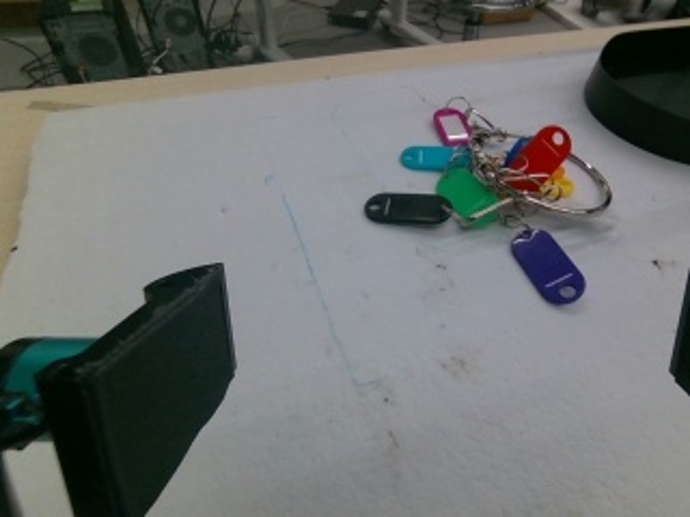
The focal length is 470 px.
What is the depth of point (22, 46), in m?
1.796
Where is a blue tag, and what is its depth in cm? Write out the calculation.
Pixel: (555, 276)
Edges: (520, 233), (574, 300)
Size in the image = √((574 - 520)² + (300 - 233)²) = 86 px
Physical size ≈ 4.5 cm
Depth = focal length × physical size / size in the image = 470 × 4.5 / 86 = 24.6 cm
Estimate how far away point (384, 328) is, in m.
0.208
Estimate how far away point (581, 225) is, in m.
0.264
